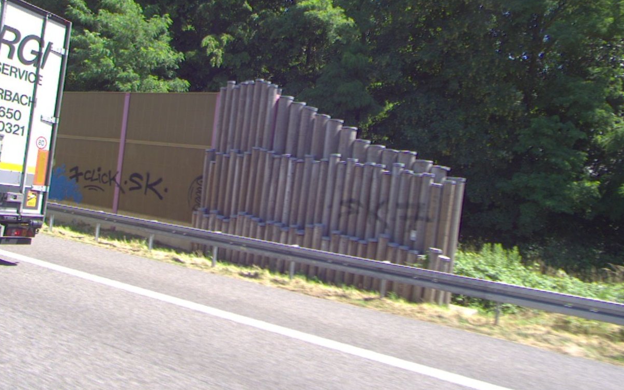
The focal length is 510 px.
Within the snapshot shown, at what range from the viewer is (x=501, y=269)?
1492 centimetres

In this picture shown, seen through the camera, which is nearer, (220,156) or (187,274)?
(187,274)

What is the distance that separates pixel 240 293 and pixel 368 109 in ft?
57.2

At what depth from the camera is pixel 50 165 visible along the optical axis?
23.3ft

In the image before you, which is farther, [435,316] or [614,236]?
[614,236]

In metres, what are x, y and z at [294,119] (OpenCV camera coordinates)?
(-0.52, -2.01, 14.12)

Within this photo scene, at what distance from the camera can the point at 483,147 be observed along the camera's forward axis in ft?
76.4

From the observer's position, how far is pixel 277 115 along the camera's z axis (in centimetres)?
1449

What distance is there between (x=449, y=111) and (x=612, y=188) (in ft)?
25.7

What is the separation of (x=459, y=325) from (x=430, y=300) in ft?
10.7

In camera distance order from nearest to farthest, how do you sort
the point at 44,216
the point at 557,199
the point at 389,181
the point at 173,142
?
1. the point at 44,216
2. the point at 389,181
3. the point at 173,142
4. the point at 557,199

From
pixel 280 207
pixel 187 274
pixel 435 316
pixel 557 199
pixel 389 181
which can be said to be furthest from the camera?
pixel 557 199

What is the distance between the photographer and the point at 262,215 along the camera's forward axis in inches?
550

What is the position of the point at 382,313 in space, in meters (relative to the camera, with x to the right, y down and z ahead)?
(1.15, 1.88, 8.50)

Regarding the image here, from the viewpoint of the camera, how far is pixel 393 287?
12.0m

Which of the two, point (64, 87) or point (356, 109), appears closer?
point (64, 87)

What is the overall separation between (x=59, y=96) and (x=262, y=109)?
7.83 meters

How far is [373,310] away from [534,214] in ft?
55.2

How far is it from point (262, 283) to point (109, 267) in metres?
2.84

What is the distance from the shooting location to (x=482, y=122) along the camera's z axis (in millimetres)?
23240

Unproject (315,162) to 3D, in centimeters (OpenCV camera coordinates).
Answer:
(7, -82, 1334)

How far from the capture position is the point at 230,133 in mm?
15001

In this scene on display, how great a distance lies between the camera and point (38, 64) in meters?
6.74
